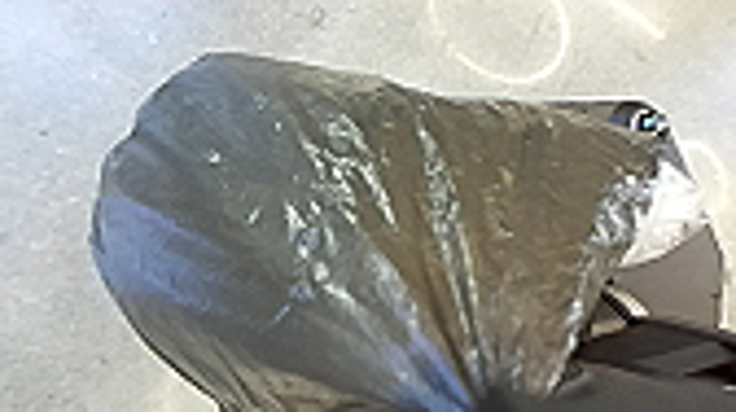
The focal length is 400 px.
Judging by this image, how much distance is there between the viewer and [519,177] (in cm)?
15.7

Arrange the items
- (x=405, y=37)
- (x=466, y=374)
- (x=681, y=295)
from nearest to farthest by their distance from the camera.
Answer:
1. (x=466, y=374)
2. (x=681, y=295)
3. (x=405, y=37)

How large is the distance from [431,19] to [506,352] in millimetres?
893

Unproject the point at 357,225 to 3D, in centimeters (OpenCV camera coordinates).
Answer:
(-0.4, 0.7, 13.9)

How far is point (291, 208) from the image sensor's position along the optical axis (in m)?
0.154

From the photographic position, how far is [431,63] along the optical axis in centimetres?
86.5

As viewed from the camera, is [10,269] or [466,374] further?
[10,269]

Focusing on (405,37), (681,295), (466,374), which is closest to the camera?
(466,374)

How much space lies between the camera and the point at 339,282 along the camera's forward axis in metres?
0.134

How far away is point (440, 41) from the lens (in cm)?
88.1

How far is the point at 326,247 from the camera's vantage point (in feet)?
0.459

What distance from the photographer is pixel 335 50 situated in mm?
807

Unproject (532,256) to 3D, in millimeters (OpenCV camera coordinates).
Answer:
(57, 17, 138)

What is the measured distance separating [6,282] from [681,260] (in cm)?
99.5

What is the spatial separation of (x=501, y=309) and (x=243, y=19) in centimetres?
79.2

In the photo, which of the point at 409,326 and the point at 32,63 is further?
the point at 32,63

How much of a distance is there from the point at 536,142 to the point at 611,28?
109.2cm

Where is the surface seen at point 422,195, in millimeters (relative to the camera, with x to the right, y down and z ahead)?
(20, -4, 145)

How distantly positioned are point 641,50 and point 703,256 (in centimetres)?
69.9

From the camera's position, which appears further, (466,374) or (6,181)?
(6,181)

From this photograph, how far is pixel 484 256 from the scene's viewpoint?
0.443 feet

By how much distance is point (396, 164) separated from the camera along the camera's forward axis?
0.152m

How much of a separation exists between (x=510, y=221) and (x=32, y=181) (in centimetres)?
76.8
